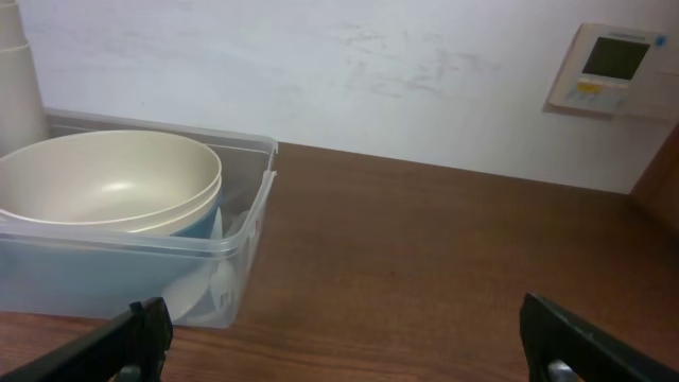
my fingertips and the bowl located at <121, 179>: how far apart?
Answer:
34.7 centimeters
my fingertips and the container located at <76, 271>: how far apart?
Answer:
22.2 centimeters
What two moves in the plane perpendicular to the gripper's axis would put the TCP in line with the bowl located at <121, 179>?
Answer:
left by 22.5 centimeters, down by 6.7 centimeters
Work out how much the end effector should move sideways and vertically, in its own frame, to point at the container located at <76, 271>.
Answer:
left by 17.6 centimeters, down by 7.4 centimeters
